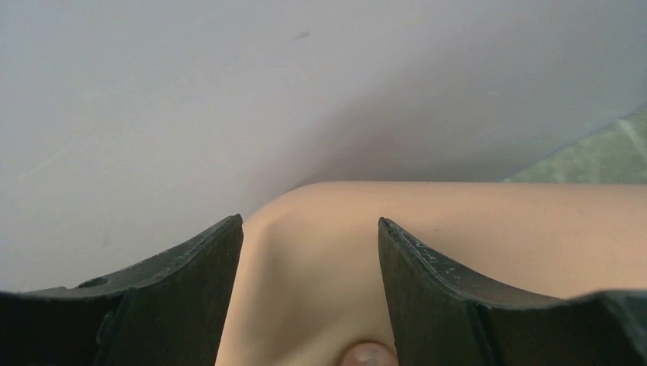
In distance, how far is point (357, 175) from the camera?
0.905 feet

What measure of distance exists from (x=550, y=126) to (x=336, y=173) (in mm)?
240

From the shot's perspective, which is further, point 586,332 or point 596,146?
point 596,146

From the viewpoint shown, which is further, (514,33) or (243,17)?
(514,33)

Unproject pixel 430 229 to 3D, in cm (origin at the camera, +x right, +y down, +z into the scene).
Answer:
(5.3, 2.1, 16.0)

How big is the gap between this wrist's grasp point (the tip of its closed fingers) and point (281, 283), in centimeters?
4.4

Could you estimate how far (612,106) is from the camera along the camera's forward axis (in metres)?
0.352

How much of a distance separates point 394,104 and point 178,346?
0.194 metres

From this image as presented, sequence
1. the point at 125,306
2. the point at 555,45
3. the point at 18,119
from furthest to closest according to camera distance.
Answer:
the point at 555,45 > the point at 18,119 > the point at 125,306

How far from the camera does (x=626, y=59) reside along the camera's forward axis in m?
0.294

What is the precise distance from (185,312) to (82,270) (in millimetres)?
207

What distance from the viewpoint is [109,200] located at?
0.656 feet

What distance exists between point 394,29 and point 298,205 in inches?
4.36

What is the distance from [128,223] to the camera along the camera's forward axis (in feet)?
0.724

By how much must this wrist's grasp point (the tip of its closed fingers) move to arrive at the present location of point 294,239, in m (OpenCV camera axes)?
(-0.009, 0.012, 0.025)

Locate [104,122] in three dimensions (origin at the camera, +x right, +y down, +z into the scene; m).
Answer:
(-0.108, -0.031, 0.161)

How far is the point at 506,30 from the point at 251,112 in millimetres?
173

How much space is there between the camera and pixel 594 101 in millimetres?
330

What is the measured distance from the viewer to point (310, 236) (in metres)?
0.176

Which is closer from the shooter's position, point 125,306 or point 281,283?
point 125,306

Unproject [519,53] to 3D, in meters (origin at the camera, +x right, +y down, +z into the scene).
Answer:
(0.142, -0.095, 0.235)

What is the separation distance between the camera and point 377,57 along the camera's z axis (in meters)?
0.192

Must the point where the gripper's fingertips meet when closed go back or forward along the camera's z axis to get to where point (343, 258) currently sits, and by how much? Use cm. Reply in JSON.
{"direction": "forward", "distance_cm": 2.8}

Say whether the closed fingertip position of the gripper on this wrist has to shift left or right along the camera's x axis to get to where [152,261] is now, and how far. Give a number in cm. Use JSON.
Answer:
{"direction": "left", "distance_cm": 4.2}

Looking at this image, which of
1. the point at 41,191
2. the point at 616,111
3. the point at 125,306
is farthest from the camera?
the point at 616,111

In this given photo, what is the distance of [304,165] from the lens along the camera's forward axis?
24.2 centimetres

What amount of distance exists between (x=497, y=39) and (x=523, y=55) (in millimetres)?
38
